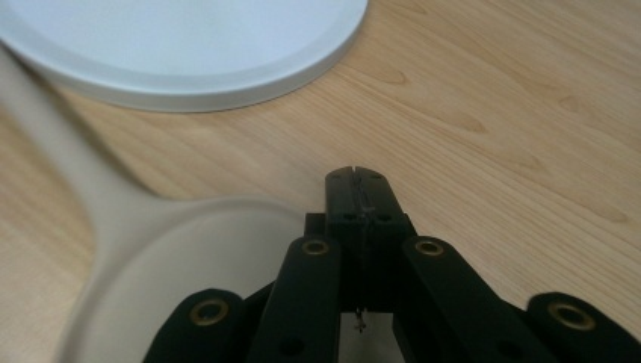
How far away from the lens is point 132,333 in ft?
0.370

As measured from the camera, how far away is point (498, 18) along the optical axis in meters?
0.228

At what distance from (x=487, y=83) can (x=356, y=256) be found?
0.553ft

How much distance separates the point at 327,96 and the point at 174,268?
109 mm

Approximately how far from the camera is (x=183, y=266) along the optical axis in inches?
4.90

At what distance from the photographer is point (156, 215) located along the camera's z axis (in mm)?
130

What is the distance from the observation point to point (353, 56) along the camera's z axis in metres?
0.188

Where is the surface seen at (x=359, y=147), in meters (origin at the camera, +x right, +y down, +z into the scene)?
(0.020, -0.017, 0.162)

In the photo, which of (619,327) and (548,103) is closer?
(619,327)

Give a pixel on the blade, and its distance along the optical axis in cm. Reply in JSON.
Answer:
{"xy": [189, 256], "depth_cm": 12.6}

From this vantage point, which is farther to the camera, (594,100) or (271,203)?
(594,100)

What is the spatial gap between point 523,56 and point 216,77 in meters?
0.197

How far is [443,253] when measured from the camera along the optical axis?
72 mm

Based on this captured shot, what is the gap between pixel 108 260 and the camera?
12.1cm

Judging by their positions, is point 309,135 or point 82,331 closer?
point 82,331

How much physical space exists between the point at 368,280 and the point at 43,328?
0.111 meters

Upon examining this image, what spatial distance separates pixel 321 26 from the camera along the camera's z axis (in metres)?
0.180

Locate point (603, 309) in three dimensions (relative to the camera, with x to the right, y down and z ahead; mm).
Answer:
(130, 58, 149)
